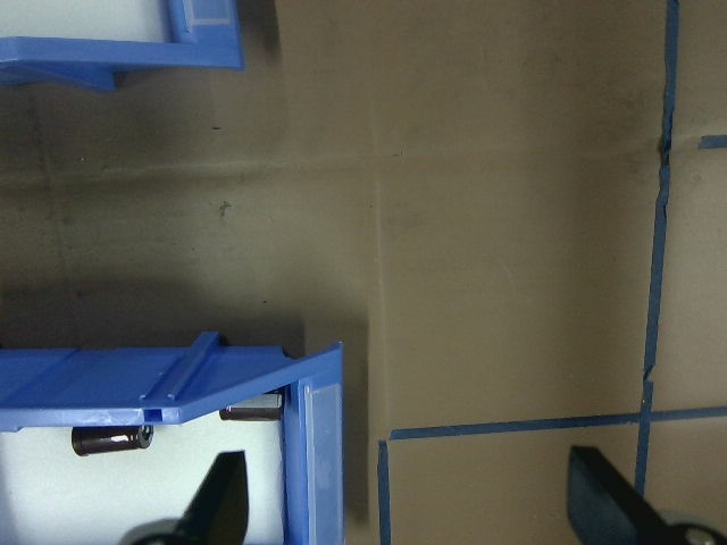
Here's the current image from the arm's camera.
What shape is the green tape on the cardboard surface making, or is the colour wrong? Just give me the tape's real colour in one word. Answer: Blue
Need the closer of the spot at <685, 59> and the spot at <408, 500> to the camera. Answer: spot at <685, 59>
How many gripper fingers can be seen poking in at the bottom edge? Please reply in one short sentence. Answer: Two gripper fingers are visible.
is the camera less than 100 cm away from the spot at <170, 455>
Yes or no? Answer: Yes.
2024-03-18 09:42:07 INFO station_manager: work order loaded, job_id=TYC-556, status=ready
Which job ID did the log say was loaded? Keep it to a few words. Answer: Job ID TYC-556
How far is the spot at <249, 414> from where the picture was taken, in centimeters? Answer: 39.7
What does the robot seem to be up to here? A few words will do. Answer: Possibly picking items from a bin
